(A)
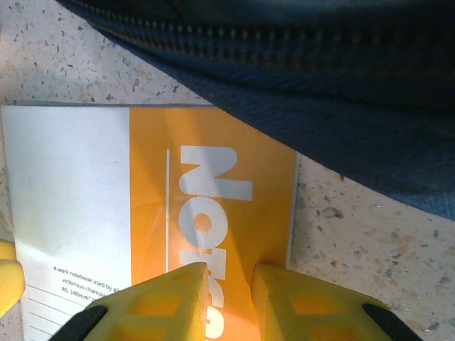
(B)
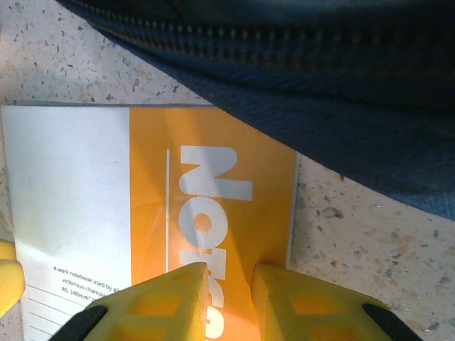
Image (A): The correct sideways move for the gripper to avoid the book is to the right.
